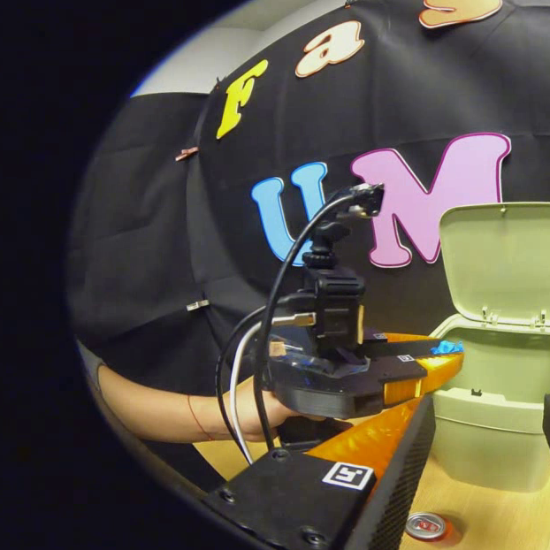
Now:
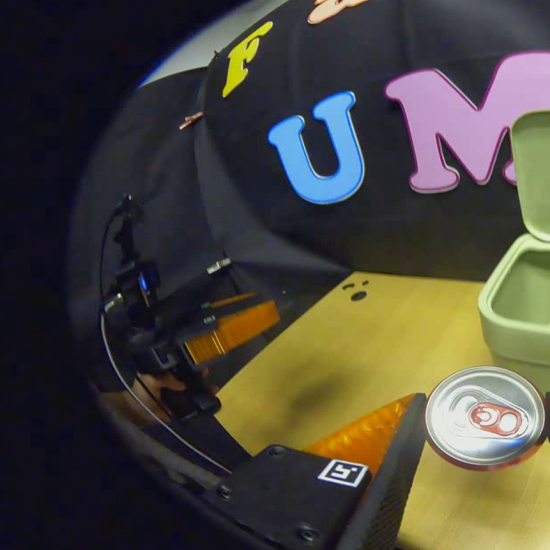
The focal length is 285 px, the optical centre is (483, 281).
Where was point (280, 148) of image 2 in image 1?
[261, 205]
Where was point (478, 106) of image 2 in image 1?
[428, 189]
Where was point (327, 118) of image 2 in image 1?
[303, 185]
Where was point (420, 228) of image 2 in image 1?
[377, 297]
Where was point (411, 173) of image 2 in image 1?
[371, 249]
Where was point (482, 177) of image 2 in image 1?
[431, 257]
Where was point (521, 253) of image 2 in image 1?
[449, 330]
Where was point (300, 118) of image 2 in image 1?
[280, 181]
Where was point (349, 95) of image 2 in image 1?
[322, 166]
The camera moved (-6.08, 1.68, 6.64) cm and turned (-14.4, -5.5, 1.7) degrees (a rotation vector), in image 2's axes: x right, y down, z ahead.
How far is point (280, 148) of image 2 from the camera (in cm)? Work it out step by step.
Same point in image 1: (261, 205)
Lens distortion: too large to triangulate
Depth ≈ 50.7 cm
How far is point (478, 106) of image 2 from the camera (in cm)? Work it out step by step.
Same point in image 1: (428, 189)
Lens distortion: too large to triangulate
Depth ≈ 40.5 cm
